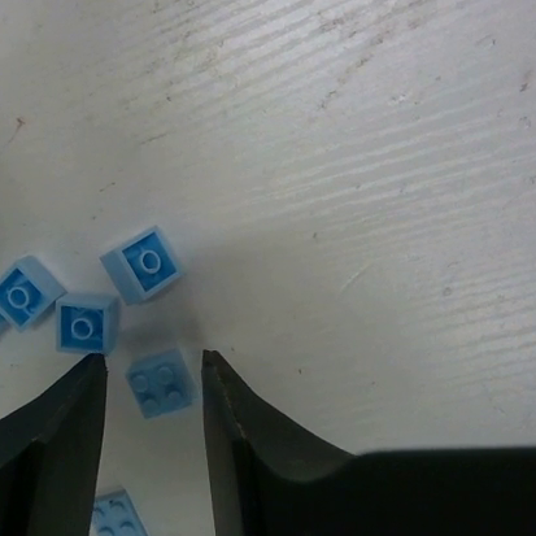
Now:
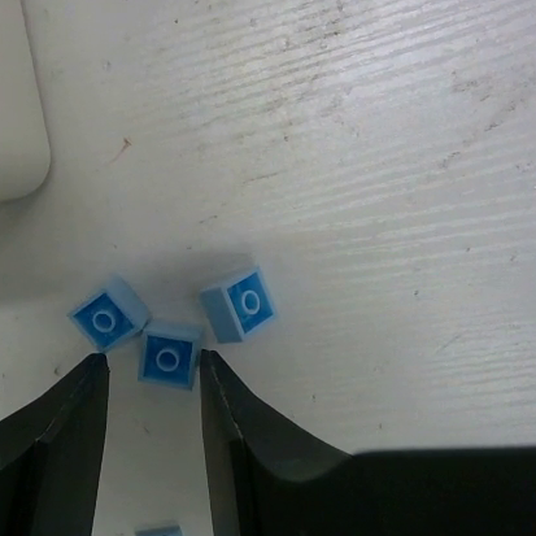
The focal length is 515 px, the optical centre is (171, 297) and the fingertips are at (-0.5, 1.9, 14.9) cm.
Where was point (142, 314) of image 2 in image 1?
[54, 287]
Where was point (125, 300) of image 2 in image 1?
[37, 275]
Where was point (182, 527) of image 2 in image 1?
[128, 491]
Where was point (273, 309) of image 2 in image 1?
[176, 266]
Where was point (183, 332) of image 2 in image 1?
[95, 301]
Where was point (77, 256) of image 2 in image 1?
out of view
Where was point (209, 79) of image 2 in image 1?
[88, 50]
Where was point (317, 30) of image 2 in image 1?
out of view
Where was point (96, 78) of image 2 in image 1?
out of view
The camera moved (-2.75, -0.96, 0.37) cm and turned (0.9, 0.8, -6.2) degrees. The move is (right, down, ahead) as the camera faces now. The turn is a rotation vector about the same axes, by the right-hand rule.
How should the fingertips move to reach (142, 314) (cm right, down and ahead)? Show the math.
Match in image 1: (54, 287)
Lens distortion: small
With the camera's turn undone = (54, 287) rotated by (-0.9, -0.8, 6.2) degrees = (48, 282)
Parallax in x = 48 - 142 = -94 px
Pixels from centre = 48 - 171 = -123 px
Depth = (focal length * move right - pixels from centre * move ahead) / parallax = (515 * (-2.75) - (-123) * 0.37) / (-94) = (-1416.25 - (-45.51)) / (-94) = -1370.74 / (-94) = 14.6 cm
Right of the camera = (x - centre x) * depth / focal length = (142 - 171) * 14.6 / 515 = -0.8 cm
Down from the camera = (y - centre y) * depth / focal length = (314 - 297) * 14.6 / 515 = 0.5 cm
From the fingertips = (right, down, depth) - fingertips = (-0.8, 0.5, 14.6) - (-0.5, 1.9, 14.9) = (-0.3, -1.4, -0.3) cm
Between the fingers? maybe
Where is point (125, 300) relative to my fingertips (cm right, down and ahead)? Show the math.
Match in image 1: (37, 275)
Lens distortion: small
With the camera's turn undone = (37, 275) rotated by (-0.9, -0.8, 6.2) degrees = (32, 268)
Parallax in x = 32 - 125 = -93 px
Pixels from centre = 32 - 171 = -139 px
Depth = (focal length * move right - pixels from centre * move ahead) / parallax = (515 * (-2.75) - (-139) * 0.37) / (-93) = (-1416.25 - (-51.43)) / (-93) = -1364.82 / (-93) = 14.7 cm
Right of the camera = (x - centre x) * depth / focal length = (125 - 171) * 14.7 / 515 = -1.3 cm
Down from the camera = (y - centre y) * depth / focal length = (300 - 297) * 14.7 / 515 = 0.1 cm
From the fingertips = (right, down, depth) - fingertips = (-1.3, 0.1, 14.7) - (-0.5, 1.9, 14.9) = (-0.8, -1.8, -0.2) cm
Between the fingers? maybe
